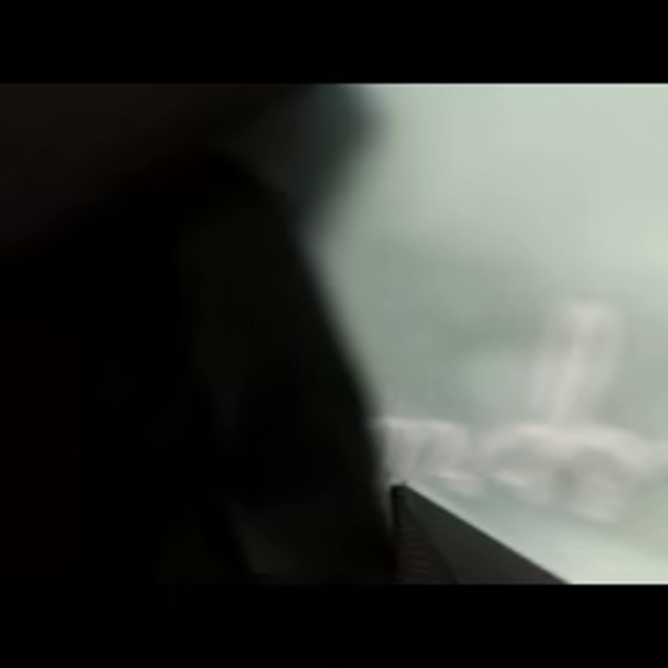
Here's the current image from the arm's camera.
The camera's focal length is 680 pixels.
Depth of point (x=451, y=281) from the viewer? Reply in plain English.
Point (x=451, y=281) appears at a camera distance of 0.136 metres.
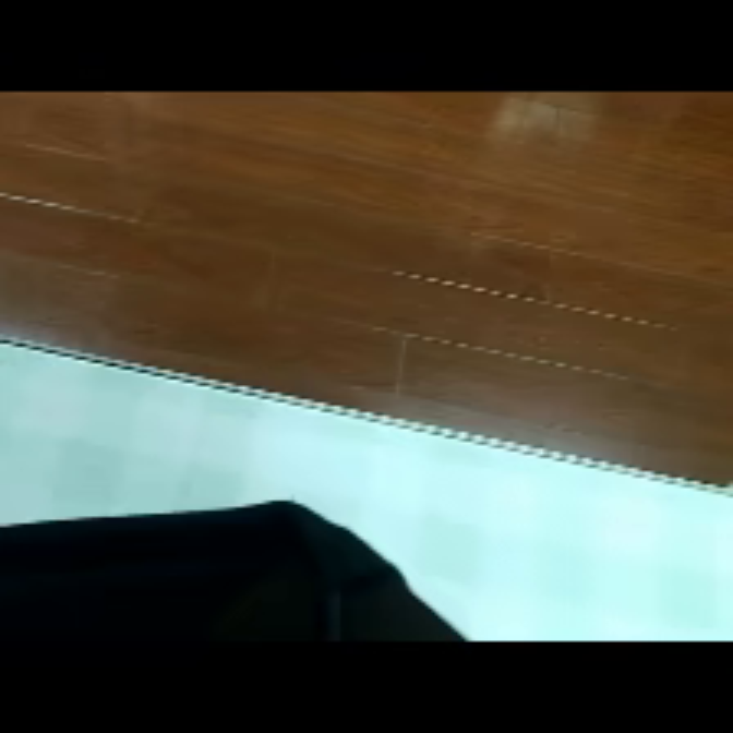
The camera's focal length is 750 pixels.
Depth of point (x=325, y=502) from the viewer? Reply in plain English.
Point (x=325, y=502) appears at a camera distance of 0.484 metres.
